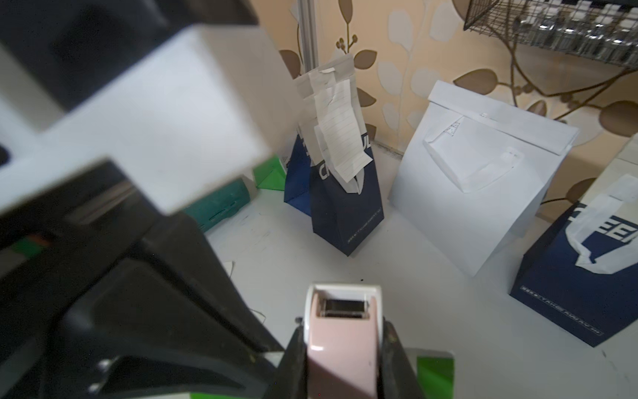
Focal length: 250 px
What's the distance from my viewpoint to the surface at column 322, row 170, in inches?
approx. 15.6 in
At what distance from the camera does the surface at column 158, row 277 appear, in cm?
approx. 9.8 cm
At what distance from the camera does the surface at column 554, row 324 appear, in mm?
approx. 372 mm
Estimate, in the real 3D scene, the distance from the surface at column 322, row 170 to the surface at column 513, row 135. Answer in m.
approx. 0.293 m
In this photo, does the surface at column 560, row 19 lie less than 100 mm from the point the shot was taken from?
no
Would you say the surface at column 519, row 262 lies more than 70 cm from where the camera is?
no
